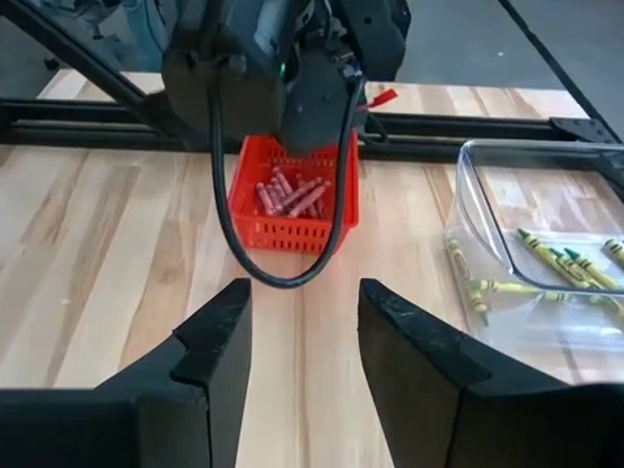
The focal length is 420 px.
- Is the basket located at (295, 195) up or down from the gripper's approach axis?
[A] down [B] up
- A
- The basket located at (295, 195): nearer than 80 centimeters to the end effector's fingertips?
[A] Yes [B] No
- A
